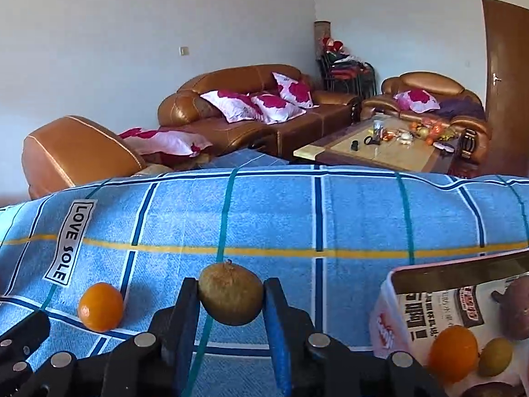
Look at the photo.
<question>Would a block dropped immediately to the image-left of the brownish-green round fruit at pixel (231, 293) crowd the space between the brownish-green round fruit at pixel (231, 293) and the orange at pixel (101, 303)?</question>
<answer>yes</answer>
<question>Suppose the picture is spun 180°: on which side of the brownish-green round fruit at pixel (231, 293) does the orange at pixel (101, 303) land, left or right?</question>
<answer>right</answer>
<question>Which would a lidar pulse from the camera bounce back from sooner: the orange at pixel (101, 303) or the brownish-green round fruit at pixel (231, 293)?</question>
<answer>the brownish-green round fruit</answer>
